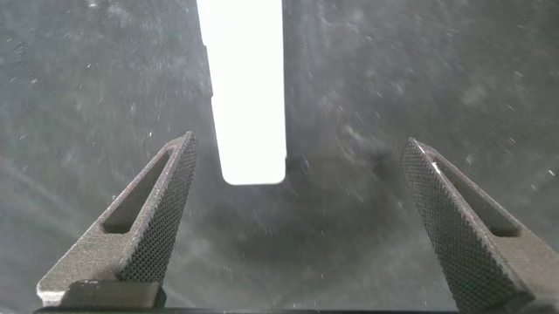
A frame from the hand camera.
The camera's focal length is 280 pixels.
does the point at (431, 191) sit further than 6.1cm away from the lens
Answer: yes
Quick one: the point at (521, 166) or the case @ (243, 88), which is farther out from the camera? Answer in a sentence.
Answer: That's the point at (521, 166).
Depth estimate for the point at (431, 160), please. Tell me briefly.
Answer: Estimated at 11cm.
How far is the point at (343, 131) from me, looking through this camera? Tell me briefly.
Answer: Roughly 16cm.
what depth is the point at (467, 97) at
Tell me briefly.
Answer: 15cm.
Figure out whether the point at (277, 68) or the point at (327, 243) is nearer the camera. Tell me briefly.
Answer: the point at (277, 68)
Please compute the straight-line distance between the case @ (243, 88) and the point at (327, 243). Answer in a sentence.
Answer: That's roughly 12cm.
